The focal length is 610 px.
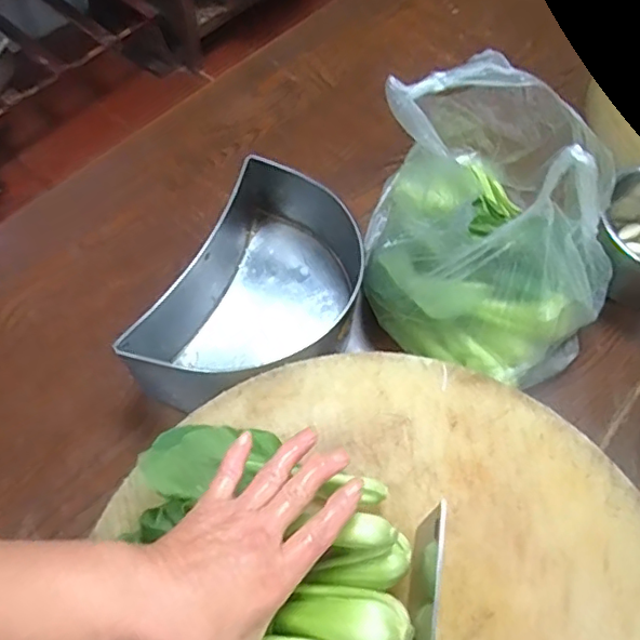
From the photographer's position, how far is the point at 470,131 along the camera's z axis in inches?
22.77

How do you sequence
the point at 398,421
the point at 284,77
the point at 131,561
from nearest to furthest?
the point at 131,561 < the point at 398,421 < the point at 284,77

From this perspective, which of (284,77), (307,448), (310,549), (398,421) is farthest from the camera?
(284,77)

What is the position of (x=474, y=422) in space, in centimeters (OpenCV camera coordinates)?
(11.4, 7.6, 45.4)

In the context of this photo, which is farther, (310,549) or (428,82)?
(428,82)

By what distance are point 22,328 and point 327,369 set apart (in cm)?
31.5

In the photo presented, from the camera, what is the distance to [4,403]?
54.1 centimetres

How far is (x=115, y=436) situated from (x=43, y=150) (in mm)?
1272

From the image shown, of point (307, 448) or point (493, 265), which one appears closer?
point (307, 448)

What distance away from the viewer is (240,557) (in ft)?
1.066

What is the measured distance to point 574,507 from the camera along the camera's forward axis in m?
0.424

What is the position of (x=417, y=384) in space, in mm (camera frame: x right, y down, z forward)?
(75, 49, 468)

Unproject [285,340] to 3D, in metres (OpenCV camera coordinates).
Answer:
(-0.032, 0.019, 0.573)

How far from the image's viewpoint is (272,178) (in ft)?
2.049

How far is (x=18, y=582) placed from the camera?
0.905 feet

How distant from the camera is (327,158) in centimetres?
70.1

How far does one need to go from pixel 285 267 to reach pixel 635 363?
344 millimetres

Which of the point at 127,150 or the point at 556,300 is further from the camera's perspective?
the point at 127,150

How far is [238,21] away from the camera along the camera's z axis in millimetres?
1806

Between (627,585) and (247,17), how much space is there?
1.840m

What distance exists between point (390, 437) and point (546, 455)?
0.368 feet

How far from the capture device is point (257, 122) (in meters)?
0.724

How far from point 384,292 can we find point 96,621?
0.341 metres
